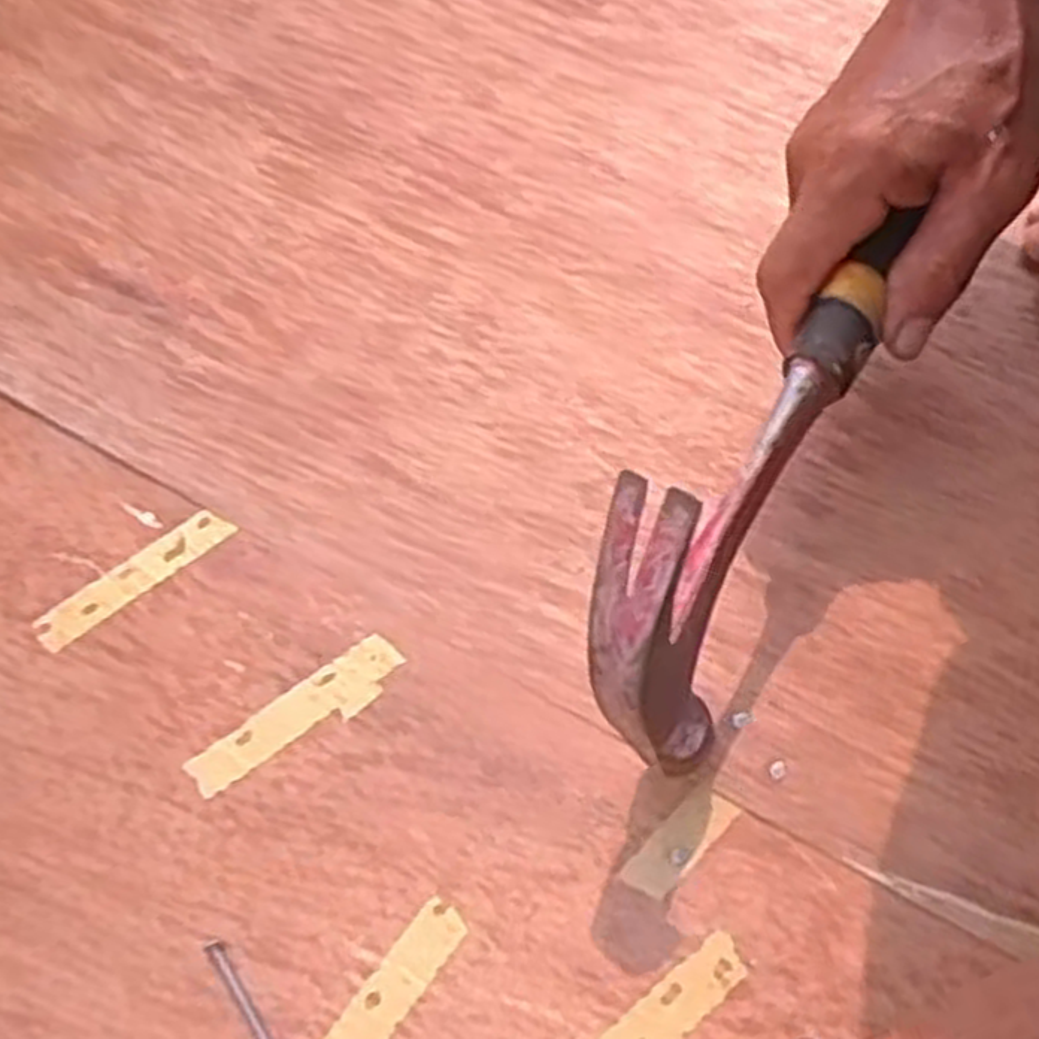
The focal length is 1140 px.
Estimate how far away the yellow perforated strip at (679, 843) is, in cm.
35.9
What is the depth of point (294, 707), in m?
0.38
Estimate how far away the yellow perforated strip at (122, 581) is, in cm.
41.3
